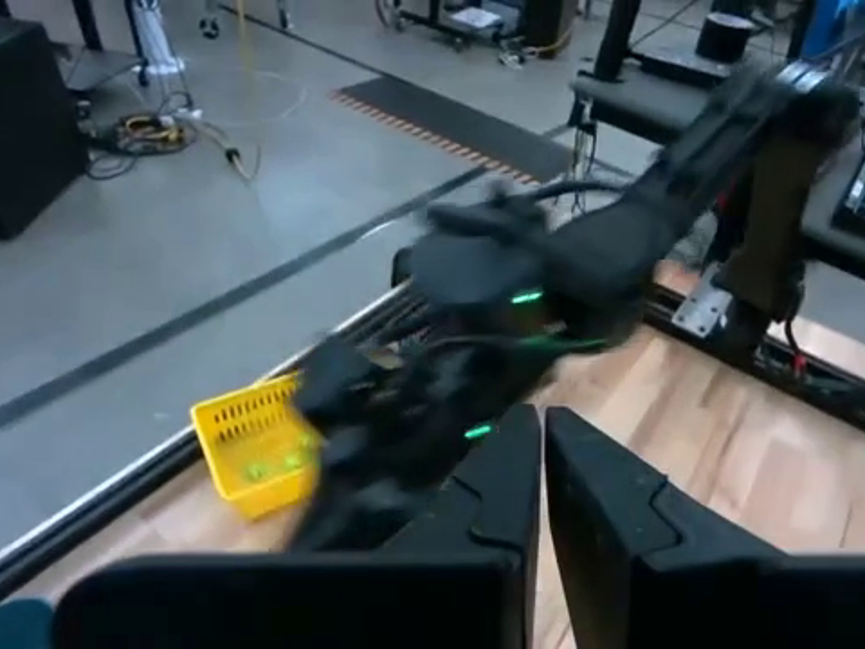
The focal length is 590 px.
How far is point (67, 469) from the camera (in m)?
1.460
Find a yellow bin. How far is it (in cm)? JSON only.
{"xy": [251, 442], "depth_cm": 56.9}
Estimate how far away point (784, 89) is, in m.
0.411
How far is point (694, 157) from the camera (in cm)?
39.1
